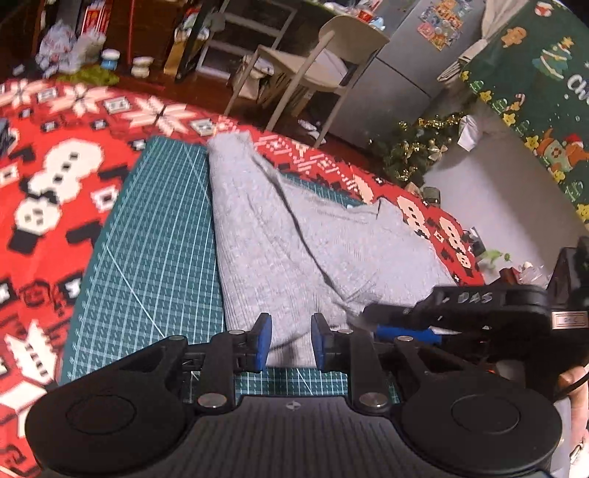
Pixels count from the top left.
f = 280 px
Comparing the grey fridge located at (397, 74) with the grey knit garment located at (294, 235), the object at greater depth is the grey fridge.
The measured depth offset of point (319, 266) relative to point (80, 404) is 19.9 centimeters.
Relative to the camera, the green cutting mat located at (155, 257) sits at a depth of 19.0 centimeters.
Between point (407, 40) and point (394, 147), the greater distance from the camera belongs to point (394, 147).
